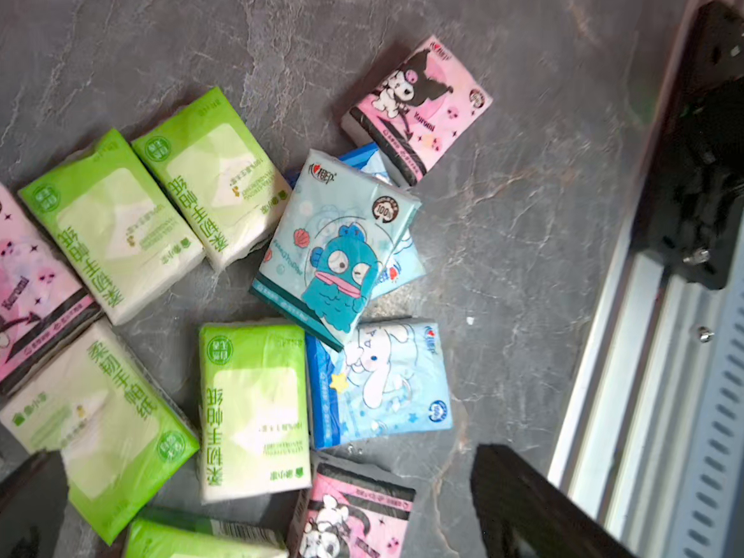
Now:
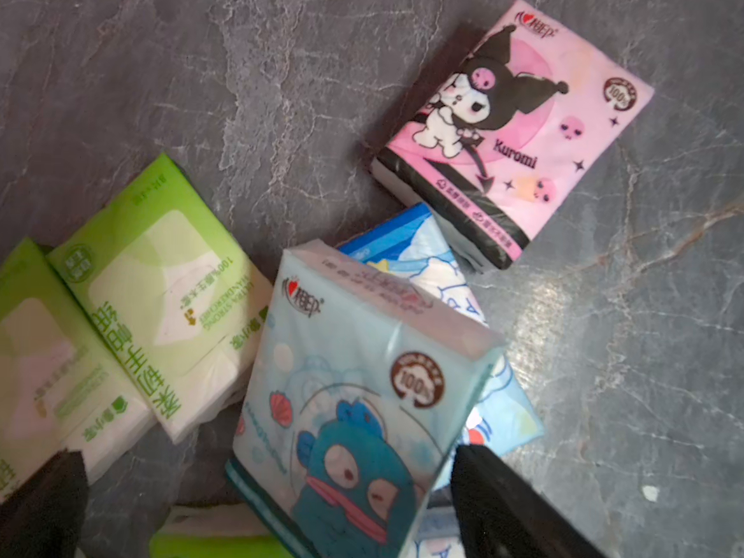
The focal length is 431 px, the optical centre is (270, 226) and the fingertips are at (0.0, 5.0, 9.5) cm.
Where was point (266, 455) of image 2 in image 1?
[287, 267]
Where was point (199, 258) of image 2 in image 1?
[242, 156]
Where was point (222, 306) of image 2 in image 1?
[256, 187]
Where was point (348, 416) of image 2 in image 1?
[345, 233]
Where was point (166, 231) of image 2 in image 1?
[221, 136]
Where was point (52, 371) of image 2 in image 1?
[139, 217]
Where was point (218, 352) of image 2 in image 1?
[253, 214]
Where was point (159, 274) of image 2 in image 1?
[216, 162]
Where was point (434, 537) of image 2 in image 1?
[367, 326]
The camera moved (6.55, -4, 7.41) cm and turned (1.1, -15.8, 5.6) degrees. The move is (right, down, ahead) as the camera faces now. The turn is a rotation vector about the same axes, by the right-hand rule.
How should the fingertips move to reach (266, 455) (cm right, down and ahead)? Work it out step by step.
Match in image 1: (287, 267)
Lens distortion: small
With the camera's turn undone = (287, 267) rotated by (-1.1, 15.8, -5.6) degrees = (415, 270)
Shift in y = 270 - 455 = -185 px
Pixels from centre = 270 - 226 = 44 px
Depth = (focal length * move down - pixels from centre * move ahead) / shift = (431 * (-4) - 44 * 7.41) / (-185) = (-1724 - 326.04) / (-185) = -2050.04 / (-185) = 11.1 cm
Right of the camera ~ -0.1 cm
Down from the camera ~ 5.5 cm
From the fingertips = (right, down, depth) - fingertips = (-0.1, 5.5, 11.1) - (0.0, 5.0, 9.5) = (-0.1, 0.5, 1.6) cm
Between the fingers? maybe
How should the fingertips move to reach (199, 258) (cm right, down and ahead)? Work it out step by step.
Match in image 1: (242, 156)
Lens distortion: small
With the camera's turn undone = (242, 156) rotated by (-1.1, 15.8, -5.6) degrees = (355, 161)
Shift in x = 355 - 199 = 156 px
Pixels from centre = 355 - 270 = 85 px
Depth = (focal length * move right - pixels from centre * move ahead) / shift = (431 * 6.55 - 85 * 7.41) / 156 = (2823.05 - 629.85) / 156 = 2193.2 / 156 = 14.1 cm
Right of the camera = (x - centre x) * depth / focal length = (199 - 270) * 14.1 / 431 = -2.3 cm
Down from the camera = (y - centre y) * depth / focal length = (258 - 226) * 14.1 / 431 = 1.0 cm
From the fingertips = (right, down, depth) - fingertips = (-2.3, 1.0, 14.1) - (0.0, 5.0, 9.5) = (-2.3, -4.0, 4.6) cm
Between the fingers? no
